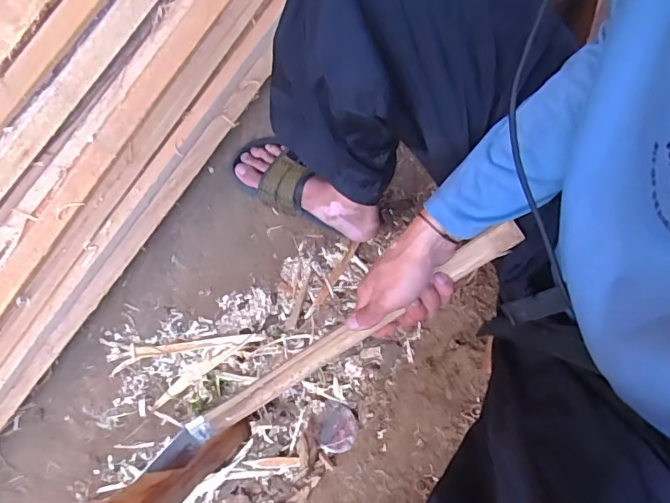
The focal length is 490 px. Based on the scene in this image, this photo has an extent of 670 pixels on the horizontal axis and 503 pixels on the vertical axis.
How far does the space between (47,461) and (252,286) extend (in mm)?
429

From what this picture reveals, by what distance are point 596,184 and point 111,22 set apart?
1.722 ft

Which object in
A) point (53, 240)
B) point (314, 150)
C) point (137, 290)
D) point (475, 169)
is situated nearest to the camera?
point (475, 169)

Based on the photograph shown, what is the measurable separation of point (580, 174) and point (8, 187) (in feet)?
1.95

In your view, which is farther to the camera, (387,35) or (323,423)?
(323,423)

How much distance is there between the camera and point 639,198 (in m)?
0.33

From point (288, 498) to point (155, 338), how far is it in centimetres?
33.4

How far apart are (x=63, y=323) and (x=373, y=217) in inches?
18.35

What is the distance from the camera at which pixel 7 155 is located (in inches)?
21.65

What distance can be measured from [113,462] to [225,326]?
29.2 cm

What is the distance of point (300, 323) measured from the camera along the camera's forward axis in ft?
2.78

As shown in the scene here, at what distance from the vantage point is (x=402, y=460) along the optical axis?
748 mm

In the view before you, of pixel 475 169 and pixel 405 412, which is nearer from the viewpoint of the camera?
pixel 475 169

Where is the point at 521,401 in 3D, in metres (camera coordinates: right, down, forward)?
(0.169, 0.135, 0.443)

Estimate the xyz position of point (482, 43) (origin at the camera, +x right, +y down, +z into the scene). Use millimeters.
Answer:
(137, -193, 456)

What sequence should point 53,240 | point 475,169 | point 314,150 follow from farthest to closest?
point 314,150 > point 53,240 > point 475,169

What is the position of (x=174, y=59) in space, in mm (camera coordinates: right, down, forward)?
(-199, -237, 608)

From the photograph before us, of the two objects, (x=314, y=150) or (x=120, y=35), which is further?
(x=314, y=150)

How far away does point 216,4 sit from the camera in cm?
60.3

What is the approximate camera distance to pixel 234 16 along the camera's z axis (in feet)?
2.09

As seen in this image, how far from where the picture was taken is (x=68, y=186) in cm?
59.0

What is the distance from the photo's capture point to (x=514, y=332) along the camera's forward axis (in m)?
0.52

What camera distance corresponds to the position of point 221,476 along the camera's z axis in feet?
2.62
